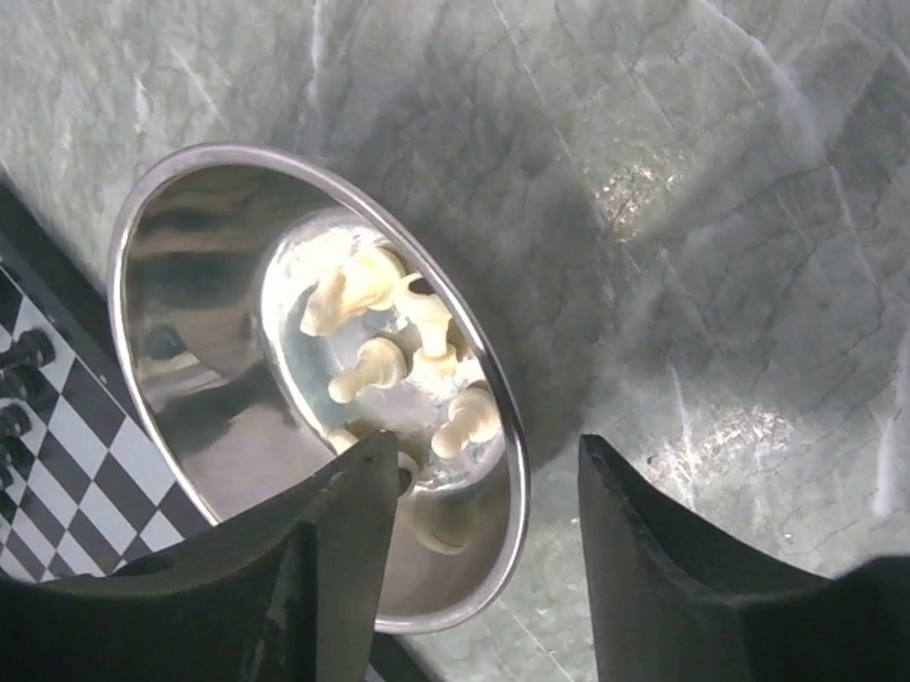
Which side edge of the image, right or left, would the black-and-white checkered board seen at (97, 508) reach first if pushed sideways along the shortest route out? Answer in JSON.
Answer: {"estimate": "left"}
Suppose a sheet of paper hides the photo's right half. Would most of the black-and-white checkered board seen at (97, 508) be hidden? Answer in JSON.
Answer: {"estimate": "no"}
